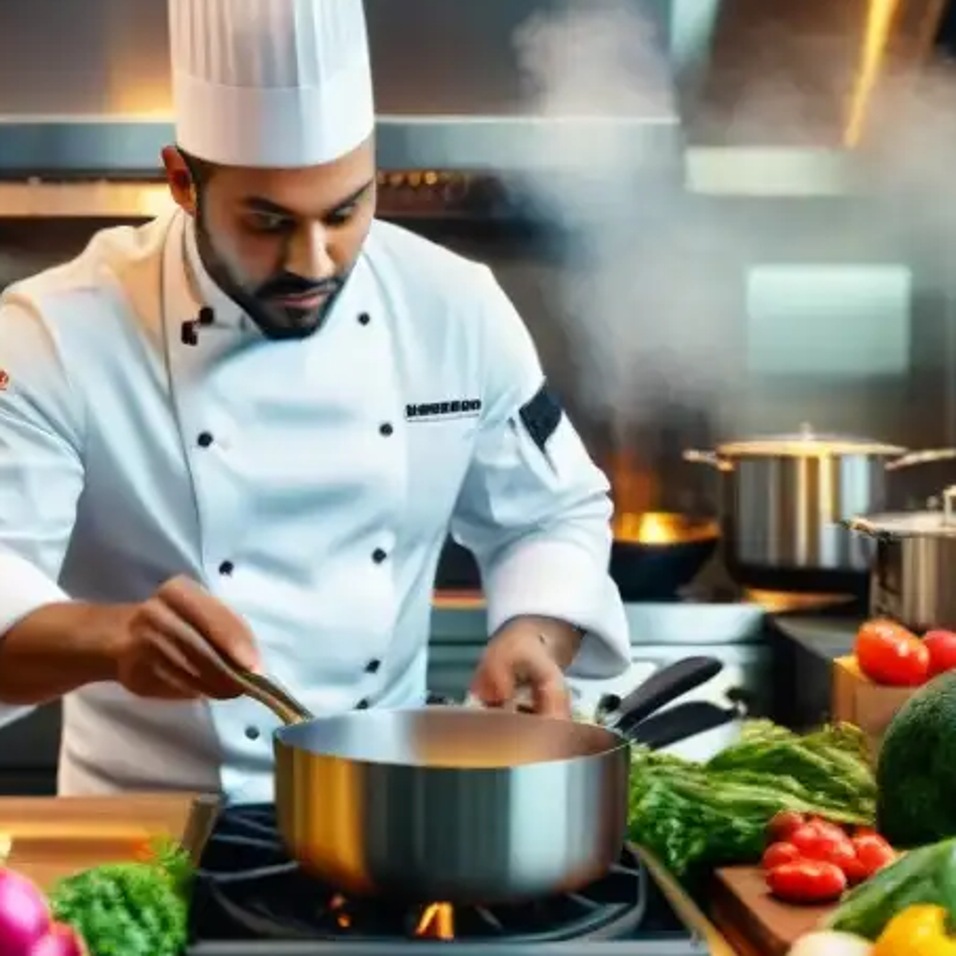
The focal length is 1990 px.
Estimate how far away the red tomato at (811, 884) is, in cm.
155.3
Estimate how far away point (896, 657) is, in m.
2.279
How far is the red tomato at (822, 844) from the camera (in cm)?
160.4
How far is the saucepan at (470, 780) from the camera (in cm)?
139.6
